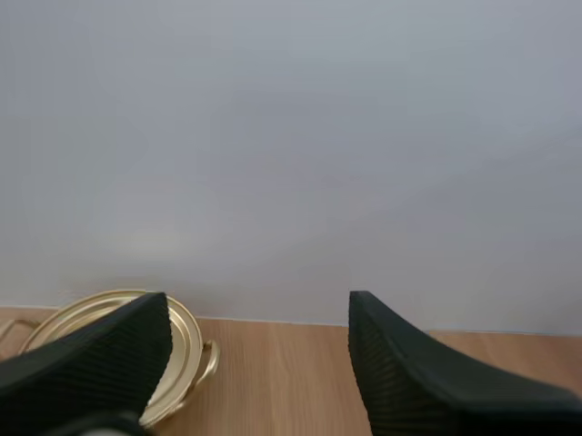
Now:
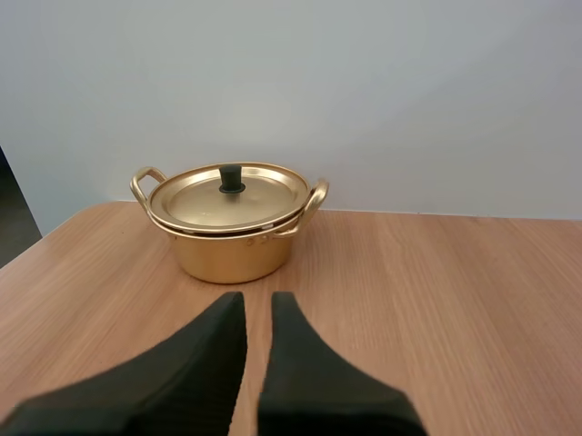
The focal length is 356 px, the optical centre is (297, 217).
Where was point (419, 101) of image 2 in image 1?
[316, 242]
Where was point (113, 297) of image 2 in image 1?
out of view
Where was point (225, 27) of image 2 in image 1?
[115, 163]
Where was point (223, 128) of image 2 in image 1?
[110, 250]
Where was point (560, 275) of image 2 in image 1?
hidden
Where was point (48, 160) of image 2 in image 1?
out of view
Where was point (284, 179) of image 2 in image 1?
[176, 325]
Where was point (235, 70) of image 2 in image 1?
[127, 202]
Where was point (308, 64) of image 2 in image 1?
[209, 204]
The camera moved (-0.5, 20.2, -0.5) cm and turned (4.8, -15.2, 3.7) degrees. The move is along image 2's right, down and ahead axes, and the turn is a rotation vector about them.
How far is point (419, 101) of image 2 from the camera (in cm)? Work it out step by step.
Same point in image 1: (316, 242)
Lens distortion: small
With the camera's turn undone = (316, 242) rotated by (-4.8, 15.2, -3.7) degrees = (418, 270)
Parallax in y = 270 - 101 = 169 px
Pixels from centre = 270 - 217 = 53 px
Depth = (focal length * move down - pixels from centre * move ahead) / parallax = (356 * 20.2 - 53 * (-0.5)) / 169 = (7191.2 - (-26.5)) / 169 = 7217.7 / 169 = 42.7 cm
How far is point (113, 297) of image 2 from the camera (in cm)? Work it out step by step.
Same point in image 1: out of view, so can't triangulate
Depth by eye ≈ 34.4 cm
